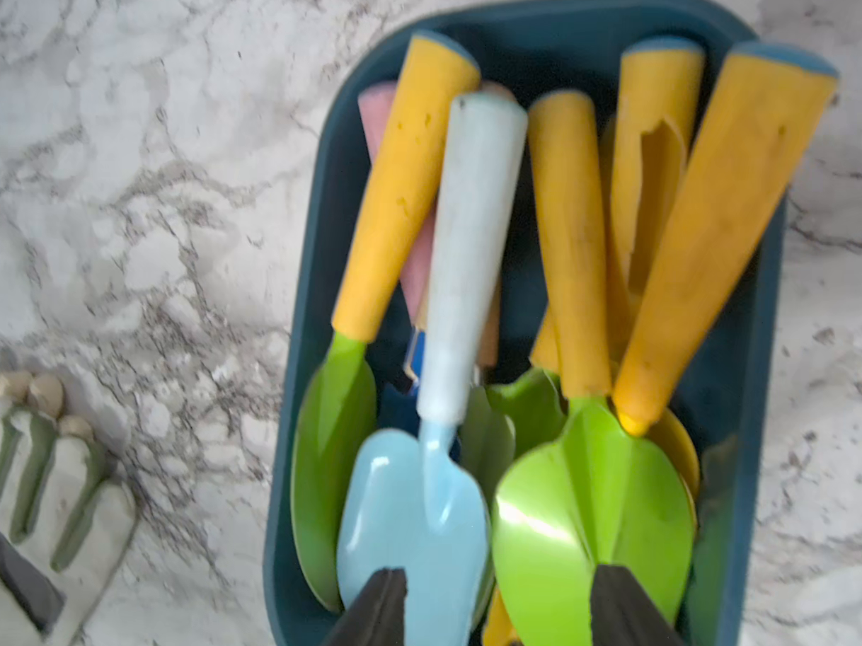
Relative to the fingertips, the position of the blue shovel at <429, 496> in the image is higher.
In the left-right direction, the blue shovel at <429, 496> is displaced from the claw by 2 cm to the left.
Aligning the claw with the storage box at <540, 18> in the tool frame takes 2 cm to the right and 10 cm up.
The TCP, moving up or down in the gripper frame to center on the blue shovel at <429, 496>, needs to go 4 cm down.
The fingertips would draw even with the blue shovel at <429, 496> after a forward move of 7 cm.
